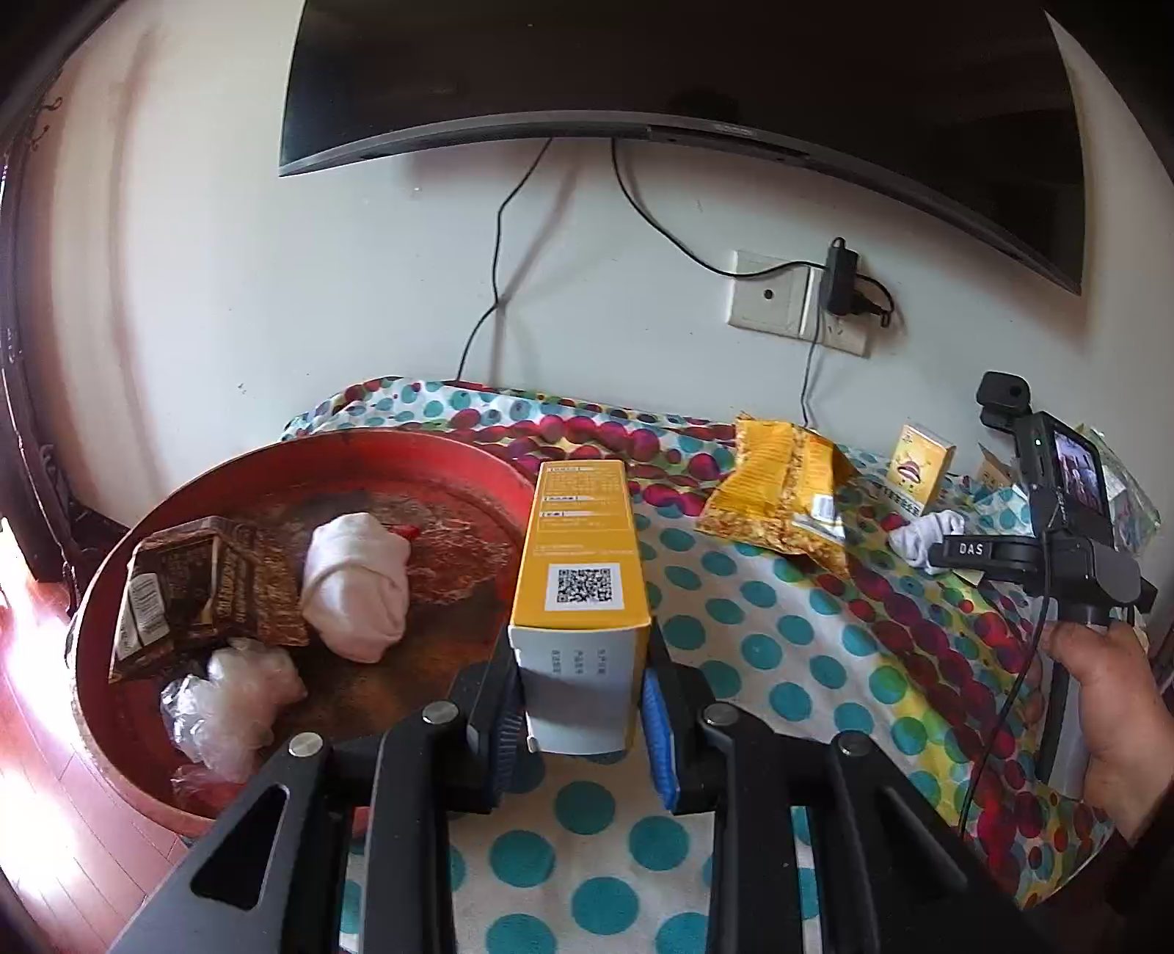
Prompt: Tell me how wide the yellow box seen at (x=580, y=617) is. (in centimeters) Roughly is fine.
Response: My estimate is 3 cm.

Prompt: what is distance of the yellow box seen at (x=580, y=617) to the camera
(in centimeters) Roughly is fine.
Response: Depth: 9 cm.

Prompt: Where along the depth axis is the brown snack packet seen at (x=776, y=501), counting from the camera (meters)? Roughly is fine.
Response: 0.31 m.

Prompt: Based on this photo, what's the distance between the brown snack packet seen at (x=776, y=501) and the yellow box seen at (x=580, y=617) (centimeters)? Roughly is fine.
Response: Looks like 26 cm.

